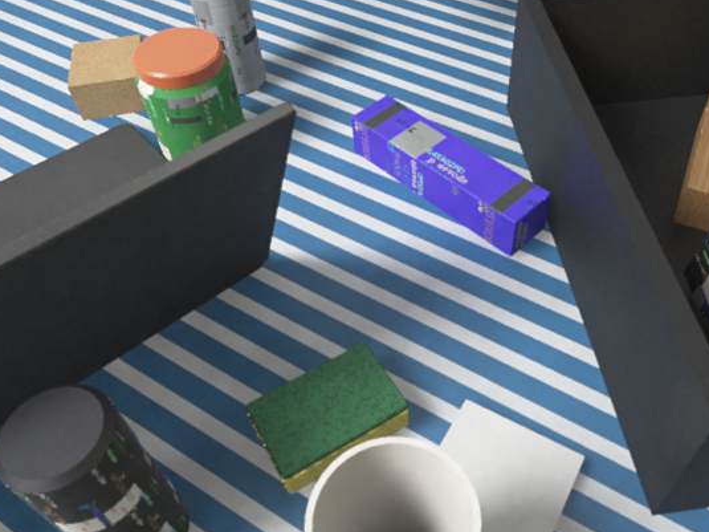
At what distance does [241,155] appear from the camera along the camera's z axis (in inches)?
13.95

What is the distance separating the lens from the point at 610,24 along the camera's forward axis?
1.886ft

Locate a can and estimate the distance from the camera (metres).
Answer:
(92,479), 0.313 metres

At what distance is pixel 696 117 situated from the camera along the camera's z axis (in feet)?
2.03

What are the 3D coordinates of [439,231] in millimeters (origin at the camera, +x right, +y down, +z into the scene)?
(70, -28, 556)

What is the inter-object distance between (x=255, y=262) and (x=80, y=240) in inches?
8.29

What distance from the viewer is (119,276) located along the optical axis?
15.15 inches

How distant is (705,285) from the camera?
455 millimetres

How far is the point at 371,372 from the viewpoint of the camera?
444 millimetres

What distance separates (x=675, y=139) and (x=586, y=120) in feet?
0.67

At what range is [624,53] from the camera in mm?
598

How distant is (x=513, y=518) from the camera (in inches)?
15.53

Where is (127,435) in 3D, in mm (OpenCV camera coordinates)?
(-107, 80, 335)
